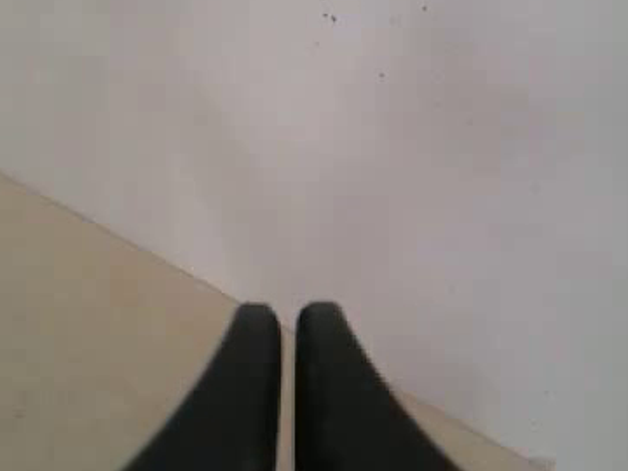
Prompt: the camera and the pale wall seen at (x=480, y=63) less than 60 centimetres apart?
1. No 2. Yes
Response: 1

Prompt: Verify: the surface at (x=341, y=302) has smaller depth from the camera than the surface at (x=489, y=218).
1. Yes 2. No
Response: 2

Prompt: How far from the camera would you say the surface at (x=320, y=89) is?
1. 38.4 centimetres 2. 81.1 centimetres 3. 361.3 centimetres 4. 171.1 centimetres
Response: 2

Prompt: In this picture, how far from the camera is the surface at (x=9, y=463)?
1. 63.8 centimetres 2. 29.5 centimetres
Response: 1

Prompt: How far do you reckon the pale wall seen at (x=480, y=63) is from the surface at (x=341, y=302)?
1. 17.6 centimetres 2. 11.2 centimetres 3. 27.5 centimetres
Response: 3

